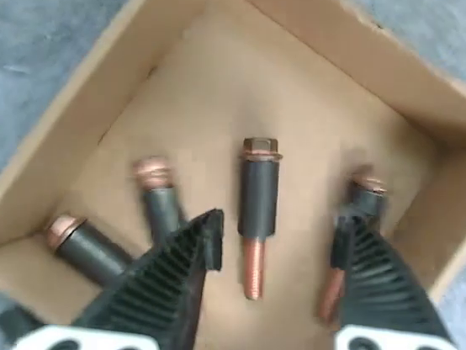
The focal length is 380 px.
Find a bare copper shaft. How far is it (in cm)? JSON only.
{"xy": [254, 247], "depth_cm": 17.6}
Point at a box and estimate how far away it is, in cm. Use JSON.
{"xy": [231, 47], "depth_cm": 18.6}
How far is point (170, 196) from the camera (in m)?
0.173
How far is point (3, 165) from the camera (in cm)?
18.2
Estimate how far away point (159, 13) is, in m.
0.150
